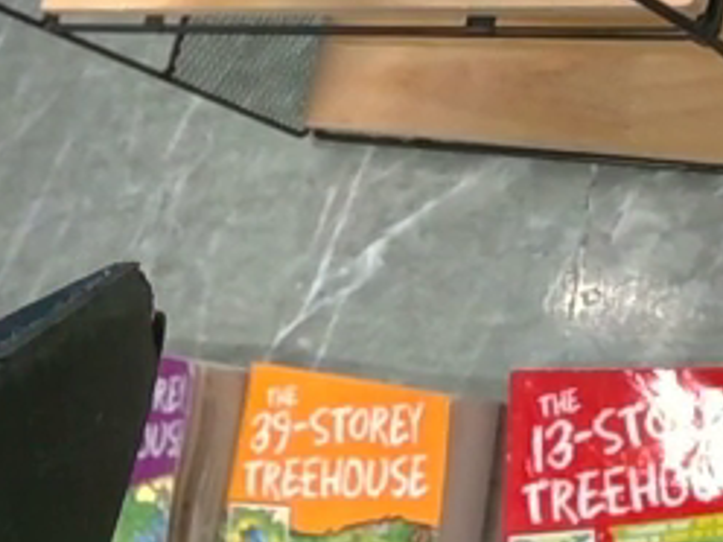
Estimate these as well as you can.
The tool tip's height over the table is twenty-nine centimetres.
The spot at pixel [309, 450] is two centimetres above the table.
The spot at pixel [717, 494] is two centimetres above the table.
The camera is forty-one centimetres above the table.
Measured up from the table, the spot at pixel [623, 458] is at two centimetres.
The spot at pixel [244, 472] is two centimetres above the table.
